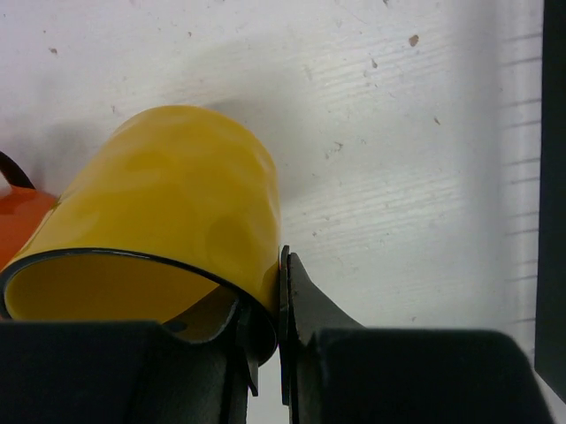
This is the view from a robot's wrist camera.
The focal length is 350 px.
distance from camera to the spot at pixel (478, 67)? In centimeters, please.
19.3
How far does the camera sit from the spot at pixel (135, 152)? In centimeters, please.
11.9
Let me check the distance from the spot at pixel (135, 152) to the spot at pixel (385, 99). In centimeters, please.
14.3
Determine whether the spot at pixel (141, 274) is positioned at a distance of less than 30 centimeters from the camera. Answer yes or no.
yes
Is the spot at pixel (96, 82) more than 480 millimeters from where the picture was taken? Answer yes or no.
no
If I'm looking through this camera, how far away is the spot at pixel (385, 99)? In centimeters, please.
19.9
